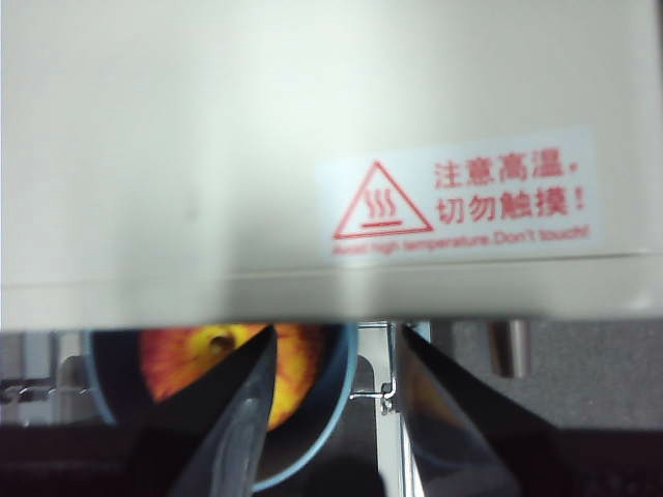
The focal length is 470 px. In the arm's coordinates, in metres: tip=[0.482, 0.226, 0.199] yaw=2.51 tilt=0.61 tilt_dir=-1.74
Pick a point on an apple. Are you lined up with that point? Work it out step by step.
Apple: at (176, 354)
Spot straight below the gripper: (339, 337)
Offset right in the image ≈ -0.070 m
Offset up in the image ≈ -0.008 m
Image right, in the arm's axes = (cos(yaw), sin(yaw)) = (cos(2.51), sin(2.51)) = (-0.807, 0.590)
Image up, in the arm's axes = (-sin(yaw), cos(yaw)) = (-0.590, -0.807)
Move = offset right * image right + offset up * image up = -0.070 * (-0.807, 0.590) + (-0.008) * (-0.590, -0.807) = (0.061, -0.035) m
Target = tip + move = (0.482, 0.226) + (0.061, -0.035) = (0.543, 0.191) m
Distance to move = sqrt(0.061^2 + (-0.035)^2) = 0.070 m
Lined up (within 0.02 m)? 0.070 >= 0.02, so no
